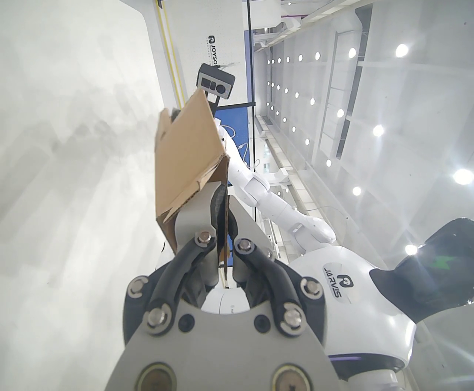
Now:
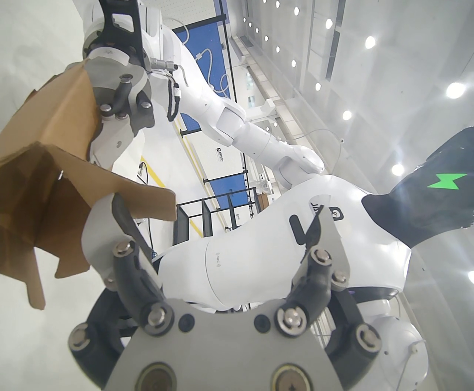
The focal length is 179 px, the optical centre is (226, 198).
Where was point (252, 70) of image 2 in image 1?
[270, 142]
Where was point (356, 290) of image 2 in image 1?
[364, 357]
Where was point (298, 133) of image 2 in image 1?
[308, 201]
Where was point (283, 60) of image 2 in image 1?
[298, 138]
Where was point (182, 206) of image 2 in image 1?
hidden
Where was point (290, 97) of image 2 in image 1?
[302, 169]
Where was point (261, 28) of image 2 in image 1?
[281, 111]
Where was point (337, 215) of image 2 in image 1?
[348, 283]
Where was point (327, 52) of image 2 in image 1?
[338, 135]
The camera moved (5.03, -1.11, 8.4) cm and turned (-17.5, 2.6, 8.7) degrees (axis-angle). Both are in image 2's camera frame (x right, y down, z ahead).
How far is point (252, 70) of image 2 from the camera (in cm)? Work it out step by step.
Same point in image 1: (270, 142)
Lens distortion: small
With the camera's turn undone = (270, 142) rotated by (17.5, -2.6, -8.7) degrees = (253, 68)
Parallax in y = 68 − 70 = -2 px, too small to triangulate
Estimated depth ≈ 560.7 cm
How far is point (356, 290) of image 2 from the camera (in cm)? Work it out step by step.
Same point in image 1: (364, 357)
Lens distortion: too large to triangulate
Estimated depth ≈ 30.9 cm
